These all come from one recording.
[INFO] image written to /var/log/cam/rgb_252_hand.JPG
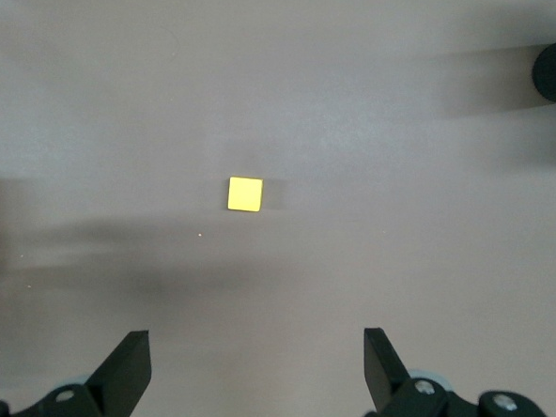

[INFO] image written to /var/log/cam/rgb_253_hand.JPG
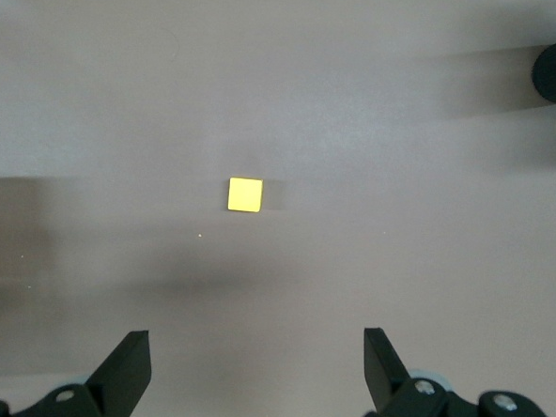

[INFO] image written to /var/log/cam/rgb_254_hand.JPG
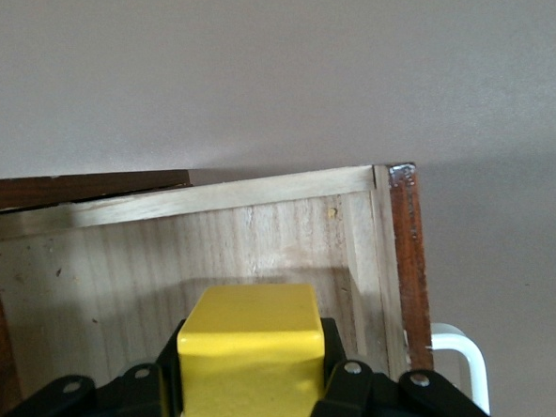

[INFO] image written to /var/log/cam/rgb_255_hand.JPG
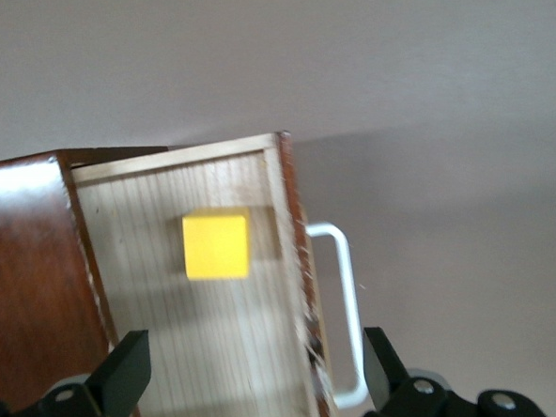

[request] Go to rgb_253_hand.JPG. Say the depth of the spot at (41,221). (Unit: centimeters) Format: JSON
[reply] {"result_cm": 62.2}
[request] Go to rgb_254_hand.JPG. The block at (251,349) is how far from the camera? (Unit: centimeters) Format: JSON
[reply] {"result_cm": 12.5}
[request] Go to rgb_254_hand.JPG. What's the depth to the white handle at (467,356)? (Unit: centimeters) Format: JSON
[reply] {"result_cm": 16.6}
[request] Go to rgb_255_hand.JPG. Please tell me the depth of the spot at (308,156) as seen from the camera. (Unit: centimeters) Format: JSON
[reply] {"result_cm": 43.1}
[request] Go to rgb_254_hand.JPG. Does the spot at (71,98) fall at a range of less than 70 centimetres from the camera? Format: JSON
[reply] {"result": true}
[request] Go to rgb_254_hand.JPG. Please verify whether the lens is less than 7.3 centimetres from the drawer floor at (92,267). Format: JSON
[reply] {"result": false}
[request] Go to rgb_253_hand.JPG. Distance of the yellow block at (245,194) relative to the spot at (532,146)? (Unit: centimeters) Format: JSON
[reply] {"result_cm": 47.8}
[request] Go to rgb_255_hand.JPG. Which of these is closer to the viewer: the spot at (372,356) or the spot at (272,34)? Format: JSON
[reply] {"result": "spot at (372,356)"}
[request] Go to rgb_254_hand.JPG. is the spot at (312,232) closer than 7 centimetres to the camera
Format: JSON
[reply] {"result": false}
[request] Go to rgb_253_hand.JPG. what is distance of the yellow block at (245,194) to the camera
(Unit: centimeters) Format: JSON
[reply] {"result_cm": 54.6}
